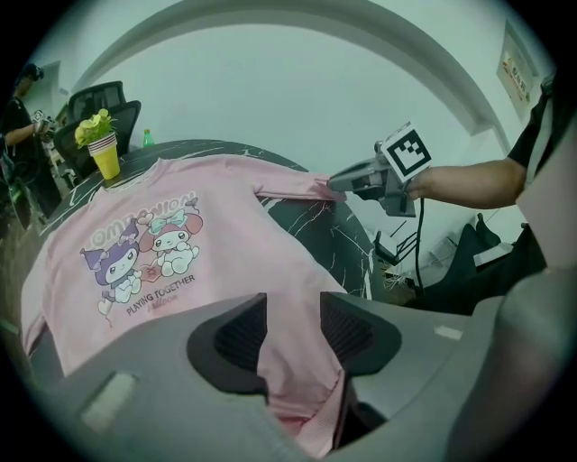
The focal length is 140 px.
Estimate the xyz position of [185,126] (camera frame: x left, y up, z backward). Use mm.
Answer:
(676, 647, -620)

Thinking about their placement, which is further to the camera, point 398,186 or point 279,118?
point 279,118

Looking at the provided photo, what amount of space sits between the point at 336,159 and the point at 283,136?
1.016ft

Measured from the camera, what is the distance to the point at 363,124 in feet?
1.719

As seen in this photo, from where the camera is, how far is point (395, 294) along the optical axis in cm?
104.3

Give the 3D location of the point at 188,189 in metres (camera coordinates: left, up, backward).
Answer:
(0.187, 0.071, -0.211)

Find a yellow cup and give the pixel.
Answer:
(105, 152)

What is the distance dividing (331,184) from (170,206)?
292mm

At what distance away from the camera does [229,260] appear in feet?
0.502

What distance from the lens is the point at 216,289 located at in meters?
0.129

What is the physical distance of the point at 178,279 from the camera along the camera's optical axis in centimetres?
12.2

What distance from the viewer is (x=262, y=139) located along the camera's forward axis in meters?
0.671

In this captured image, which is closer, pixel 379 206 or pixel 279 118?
pixel 279 118

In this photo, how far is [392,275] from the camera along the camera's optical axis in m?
1.096

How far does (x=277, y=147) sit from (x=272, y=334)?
0.799 metres

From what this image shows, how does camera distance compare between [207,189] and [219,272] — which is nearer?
[219,272]

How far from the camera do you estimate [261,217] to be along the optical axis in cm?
20.1

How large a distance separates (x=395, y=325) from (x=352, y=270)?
0.182 m
